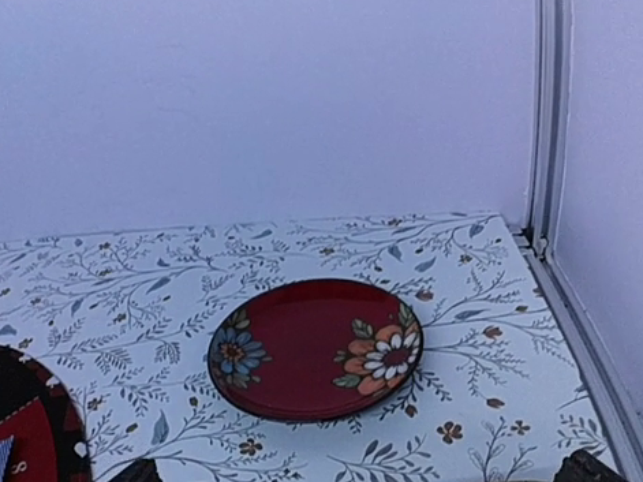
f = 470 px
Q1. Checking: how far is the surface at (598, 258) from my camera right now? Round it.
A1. Seen from the camera, the surface at (598, 258) lies at a depth of 38 centimeters.

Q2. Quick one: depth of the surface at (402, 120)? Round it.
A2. By my estimate, the surface at (402, 120) is 49 centimeters from the camera.

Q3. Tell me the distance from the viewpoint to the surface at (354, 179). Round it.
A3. In camera coordinates, the surface at (354, 179) has a depth of 53 centimeters.

